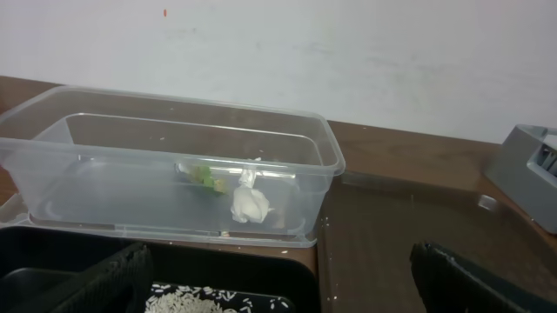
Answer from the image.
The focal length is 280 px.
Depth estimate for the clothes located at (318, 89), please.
Can't see any clothes
Distance of the point at (449, 253) from the lens?
Around 3.1 in
Estimate the distance that separates the point at (260, 225) and the point at (439, 271).
Around 9.3 in
Locate a white scrap and estimate the distance from the camera (inches).
(251, 204), 11.3 in
